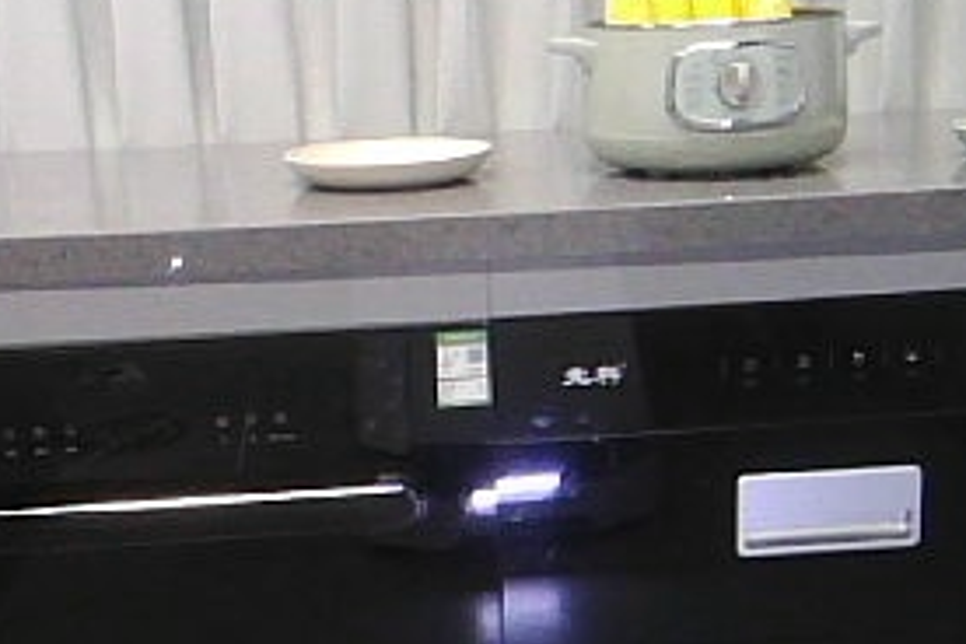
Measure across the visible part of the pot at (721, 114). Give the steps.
Physical span ≈ 12.7 cm
Endpoints: (714, 23), (726, 173)
Span in the image = √((726 − 714)² + (173 − 23)²) = 150 px
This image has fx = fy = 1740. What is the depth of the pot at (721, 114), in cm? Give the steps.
Depth = focal length × physical span / span in the image = 1740 × 12.7 / 150 = 147.3 cm
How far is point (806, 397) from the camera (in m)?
1.495
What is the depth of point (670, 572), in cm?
153.4
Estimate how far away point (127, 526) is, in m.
1.468
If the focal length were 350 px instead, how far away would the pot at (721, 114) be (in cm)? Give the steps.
Depth = focal length × physical span / span in the image = 350 × 12.7 / 150 = 29.6 cm
